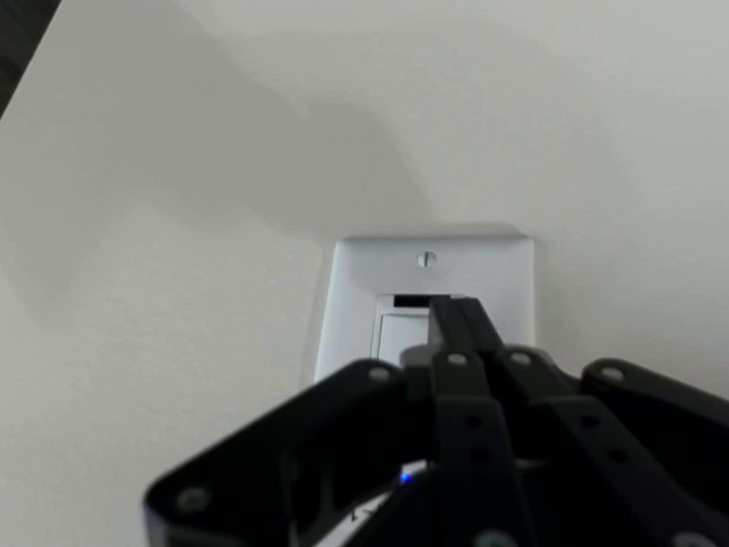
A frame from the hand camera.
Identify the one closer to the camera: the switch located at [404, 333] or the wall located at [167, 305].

The switch.

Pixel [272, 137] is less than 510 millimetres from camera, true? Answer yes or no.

Yes.

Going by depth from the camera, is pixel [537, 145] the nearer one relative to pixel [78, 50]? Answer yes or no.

Yes.

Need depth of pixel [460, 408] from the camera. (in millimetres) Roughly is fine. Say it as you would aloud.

One hundred one millimetres.

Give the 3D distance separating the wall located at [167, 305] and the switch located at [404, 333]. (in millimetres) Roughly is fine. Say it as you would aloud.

One hundred one millimetres.

